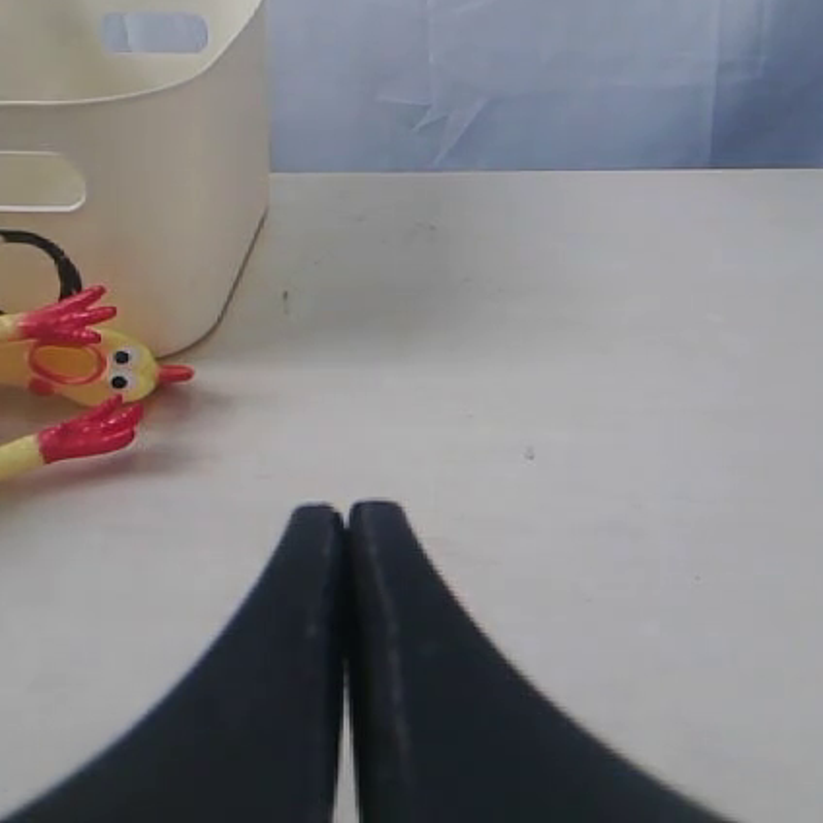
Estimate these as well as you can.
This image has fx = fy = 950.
[request] How far do the arm's fingertips sit from the bin near (45, 164)?
[reply] 0.381 meters
